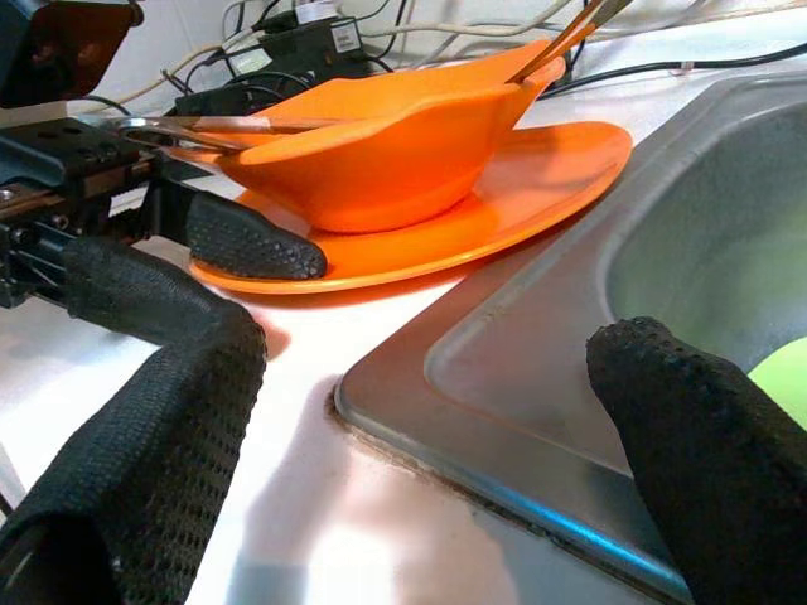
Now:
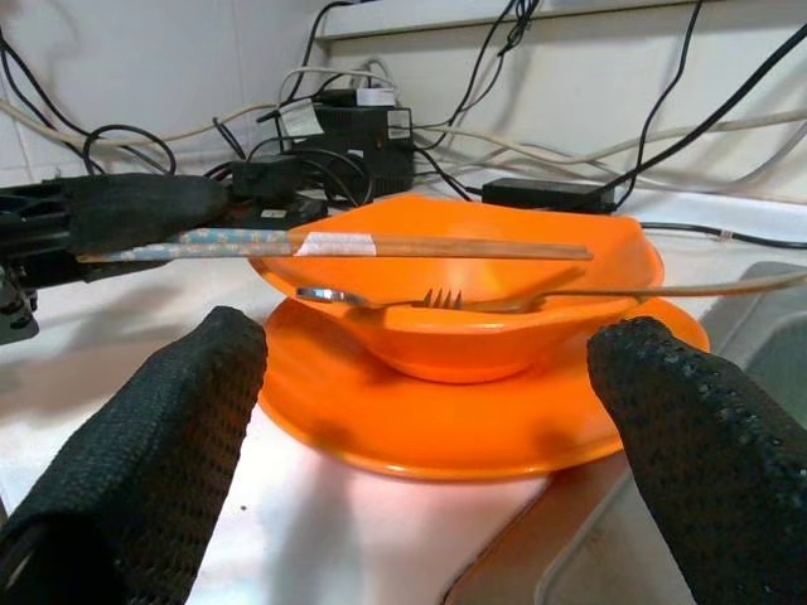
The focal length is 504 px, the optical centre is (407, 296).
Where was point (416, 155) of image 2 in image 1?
[371, 65]
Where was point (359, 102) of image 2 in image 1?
[301, 21]
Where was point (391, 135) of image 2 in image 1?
[340, 49]
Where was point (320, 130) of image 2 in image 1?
[269, 59]
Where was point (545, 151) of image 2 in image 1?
[494, 27]
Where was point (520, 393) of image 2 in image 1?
[438, 223]
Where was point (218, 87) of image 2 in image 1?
[161, 38]
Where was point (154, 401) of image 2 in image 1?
on the gripper
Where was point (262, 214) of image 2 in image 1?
hidden
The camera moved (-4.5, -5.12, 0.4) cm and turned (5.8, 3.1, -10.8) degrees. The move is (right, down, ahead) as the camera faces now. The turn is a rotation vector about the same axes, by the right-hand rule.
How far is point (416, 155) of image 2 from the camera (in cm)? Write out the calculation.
In image 1: (371, 65)
Lens distortion: small
With the camera's turn undone = (371, 65) rotated by (-5.8, -3.1, 10.8) degrees = (383, 118)
Parallax in y = 118 - 155 = -37 px
Pixels from centre = 118 - 296 = -178 px
Depth = (focal length * move down - pixels from centre * move ahead) / parallax = (504 * (-5.12) - (-178) * 0.4) / (-37) = (-2580.48 - (-71.2)) / (-37) = -2509.28 / (-37) = 67.8 cm
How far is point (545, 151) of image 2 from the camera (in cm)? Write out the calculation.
In image 1: (494, 27)
Lens distortion: small
With the camera's turn undone = (494, 27) rotated by (-5.8, -3.1, 10.8) degrees = (504, 108)
Parallax in y = 108 - 151 = -43 px
Pixels from centre = 108 - 296 = -188 px
Depth = (focal length * move down - pixels from centre * move ahead) / parallax = (504 * (-5.12) - (-188) * 0.4) / (-43) = (-2580.48 - (-75.2)) / (-43) = -2505.28 / (-43) = 58.3 cm
